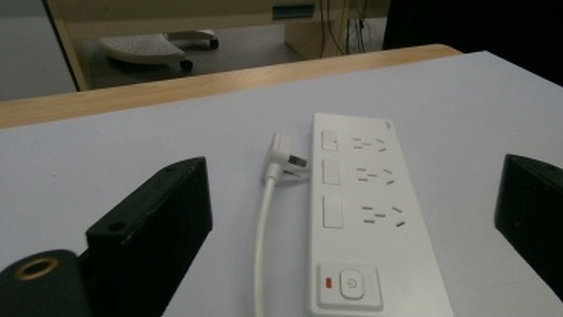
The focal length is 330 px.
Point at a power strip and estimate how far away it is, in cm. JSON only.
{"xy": [374, 273], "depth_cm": 20.6}
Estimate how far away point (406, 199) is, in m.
0.262
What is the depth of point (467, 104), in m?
0.458
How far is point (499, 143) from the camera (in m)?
0.390
